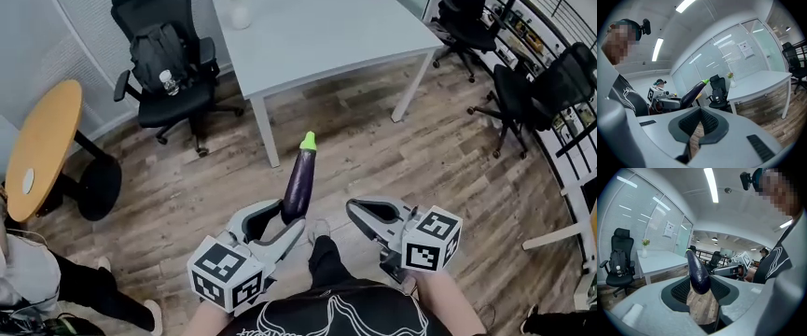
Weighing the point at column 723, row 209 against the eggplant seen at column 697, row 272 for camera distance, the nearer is the eggplant seen at column 697, row 272.
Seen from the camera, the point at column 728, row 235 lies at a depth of 2.4 m.
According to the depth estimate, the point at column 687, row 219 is 2.1 m from the camera.
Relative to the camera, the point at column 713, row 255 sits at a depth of 2.3 m.
